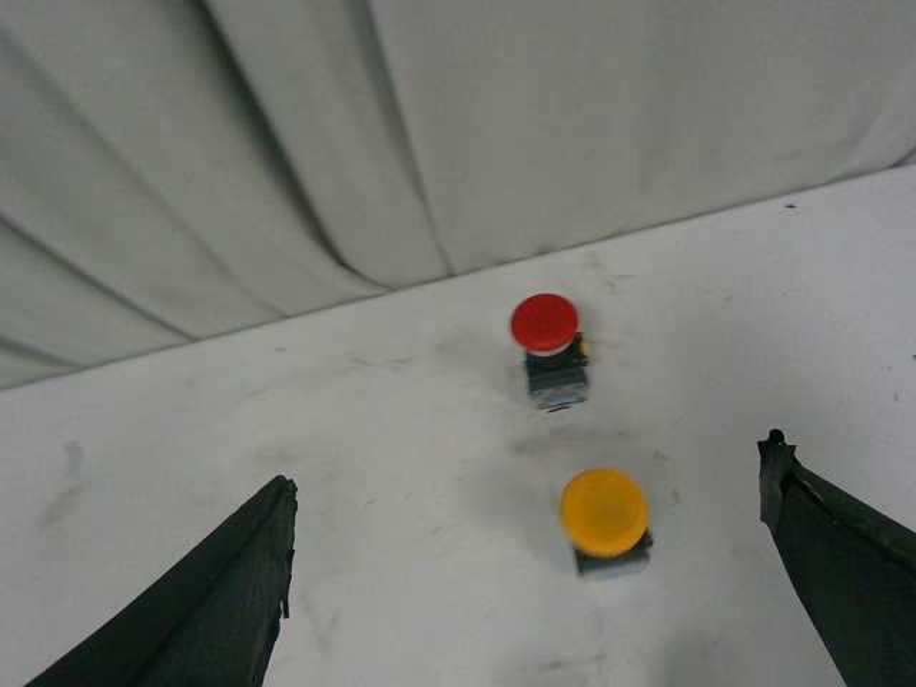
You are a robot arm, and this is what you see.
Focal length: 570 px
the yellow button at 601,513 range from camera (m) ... 0.246
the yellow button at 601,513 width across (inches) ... 1.4
